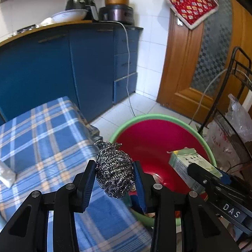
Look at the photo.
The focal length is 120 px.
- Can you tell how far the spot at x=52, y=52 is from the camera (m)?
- Somewhere near 0.424 m.
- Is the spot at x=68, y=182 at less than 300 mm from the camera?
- Yes.
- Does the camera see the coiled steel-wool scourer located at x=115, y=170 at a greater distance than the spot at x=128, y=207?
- No.
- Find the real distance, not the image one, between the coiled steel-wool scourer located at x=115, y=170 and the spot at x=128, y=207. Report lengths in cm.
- I'd say 7.0 cm.
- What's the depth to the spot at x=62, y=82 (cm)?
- Looks like 57.1 cm.
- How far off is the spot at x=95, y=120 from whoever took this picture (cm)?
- I'd estimate 101.7 cm.
